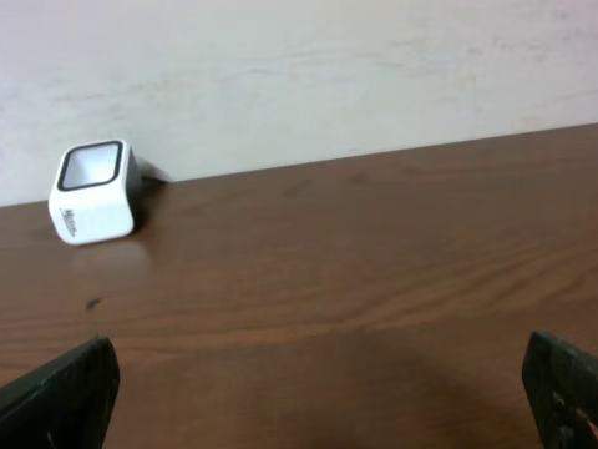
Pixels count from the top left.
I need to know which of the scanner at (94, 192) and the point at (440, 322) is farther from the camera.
The scanner at (94, 192)
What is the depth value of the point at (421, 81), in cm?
55.1cm
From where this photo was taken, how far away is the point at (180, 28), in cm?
50.8cm
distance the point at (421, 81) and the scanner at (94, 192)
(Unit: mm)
442mm
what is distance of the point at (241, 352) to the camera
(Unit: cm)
31.5cm
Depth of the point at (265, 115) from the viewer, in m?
0.567m
